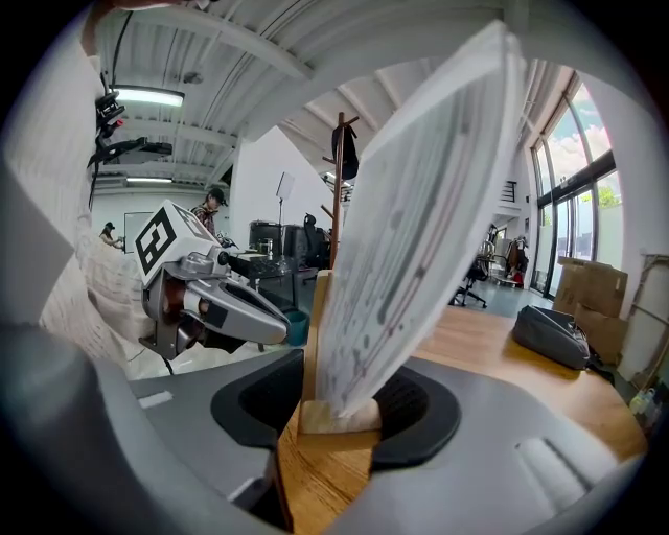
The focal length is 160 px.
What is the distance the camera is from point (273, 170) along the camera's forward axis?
260.8 centimetres

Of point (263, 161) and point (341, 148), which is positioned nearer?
point (341, 148)

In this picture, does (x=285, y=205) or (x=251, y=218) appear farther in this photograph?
(x=285, y=205)

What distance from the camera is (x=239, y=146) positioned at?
1.91 metres

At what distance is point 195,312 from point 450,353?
21.84 inches

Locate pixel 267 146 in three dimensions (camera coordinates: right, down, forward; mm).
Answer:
(-1233, -2255, 2333)

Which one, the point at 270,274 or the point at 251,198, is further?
the point at 251,198

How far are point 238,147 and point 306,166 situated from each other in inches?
73.21

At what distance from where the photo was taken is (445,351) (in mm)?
368

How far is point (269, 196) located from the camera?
8.729 feet

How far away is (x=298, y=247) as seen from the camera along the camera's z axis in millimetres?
3289

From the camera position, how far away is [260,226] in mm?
2477

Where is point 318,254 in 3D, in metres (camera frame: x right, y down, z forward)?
(-0.261, -0.249, 2.522)

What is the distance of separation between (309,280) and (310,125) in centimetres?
404.3

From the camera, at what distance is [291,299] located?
68.04 inches

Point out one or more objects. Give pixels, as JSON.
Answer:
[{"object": "card", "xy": [419, 230]}]

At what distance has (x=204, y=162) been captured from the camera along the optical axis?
2611 mm

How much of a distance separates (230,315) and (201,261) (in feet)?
0.24
